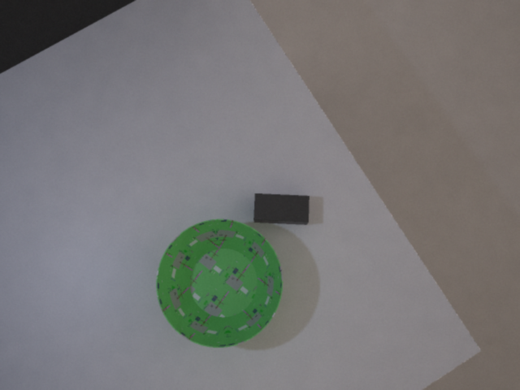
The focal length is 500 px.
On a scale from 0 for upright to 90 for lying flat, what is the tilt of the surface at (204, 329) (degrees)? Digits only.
27

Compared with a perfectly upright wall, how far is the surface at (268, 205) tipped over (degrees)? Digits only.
90

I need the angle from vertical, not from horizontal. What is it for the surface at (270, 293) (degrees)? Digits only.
25

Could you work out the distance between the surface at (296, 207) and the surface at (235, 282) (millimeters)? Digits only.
174

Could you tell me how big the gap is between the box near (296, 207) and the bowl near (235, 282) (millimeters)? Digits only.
37

